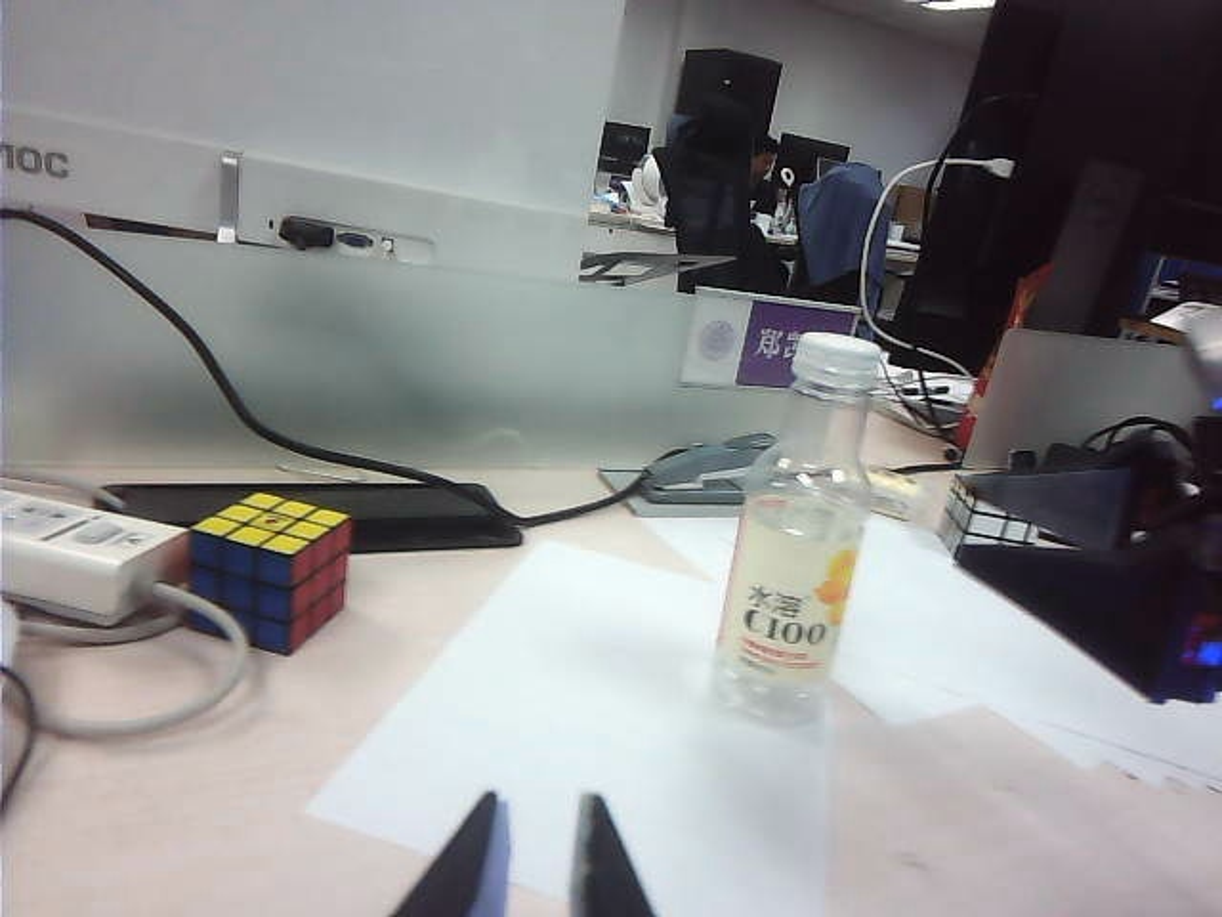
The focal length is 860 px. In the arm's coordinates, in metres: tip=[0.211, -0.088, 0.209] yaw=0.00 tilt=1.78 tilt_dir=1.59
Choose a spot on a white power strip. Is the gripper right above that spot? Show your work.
White power strip: pixel (86, 551)
Spot straight below the gripper: below the image
Offset right in the image ≈ -0.240 m
Offset up in the image ≈ 0.310 m
Image right, in the arm's axes = (cos(yaw), sin(yaw)) = (cos(0.00), sin(0.00)) = (1.000, 0.000)
Image up, in the arm's axes = (-sin(yaw), cos(yaw)) = (0.000, 1.000)
Move = offset right * image right + offset up * image up = -0.240 * (1.000, 0.000) + 0.310 * (0.000, 1.000) = (-0.240, 0.310) m
Goal = tip + move = (0.211, -0.088) + (-0.240, 0.310) = (-0.029, 0.222) m
Length of the move = sqrt((-0.240)^2 + 0.310^2) = 0.392 m
Lined up (within 0.02 m)? 0.392 >= 0.02, so no
